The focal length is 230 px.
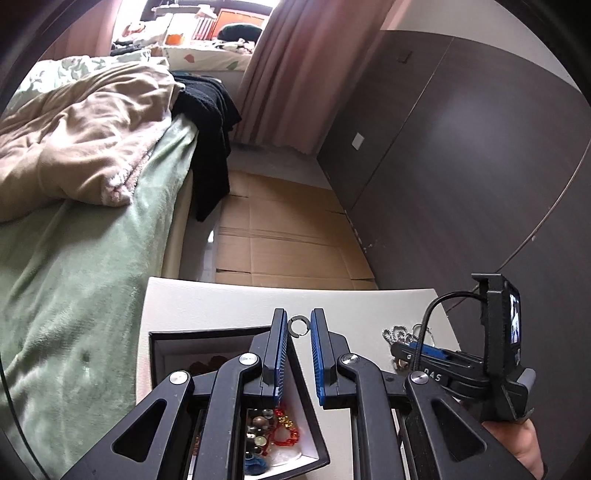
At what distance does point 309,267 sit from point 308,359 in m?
0.70

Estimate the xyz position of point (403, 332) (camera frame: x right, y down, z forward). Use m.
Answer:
(0.144, 0.103, 0.274)

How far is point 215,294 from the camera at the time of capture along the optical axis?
0.22 m

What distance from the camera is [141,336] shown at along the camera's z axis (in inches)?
6.39

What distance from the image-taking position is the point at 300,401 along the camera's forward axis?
142 millimetres

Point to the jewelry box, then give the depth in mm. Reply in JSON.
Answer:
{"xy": [236, 333], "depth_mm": 156}

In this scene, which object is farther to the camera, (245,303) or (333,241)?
(333,241)

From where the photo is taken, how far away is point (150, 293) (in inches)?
7.53

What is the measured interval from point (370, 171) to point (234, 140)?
0.89 metres

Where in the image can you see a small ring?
(298, 326)

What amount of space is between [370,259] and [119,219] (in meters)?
1.00

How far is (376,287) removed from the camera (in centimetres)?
96.3

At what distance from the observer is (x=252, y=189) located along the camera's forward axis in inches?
43.99

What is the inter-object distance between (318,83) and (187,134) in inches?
43.19

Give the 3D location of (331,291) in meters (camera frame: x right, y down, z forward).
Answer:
(0.043, 0.043, 0.280)

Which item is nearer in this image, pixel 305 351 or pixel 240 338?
pixel 240 338

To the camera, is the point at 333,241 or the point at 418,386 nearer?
the point at 418,386

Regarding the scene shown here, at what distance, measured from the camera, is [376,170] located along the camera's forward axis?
1.02m

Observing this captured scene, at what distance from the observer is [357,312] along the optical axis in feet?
0.89
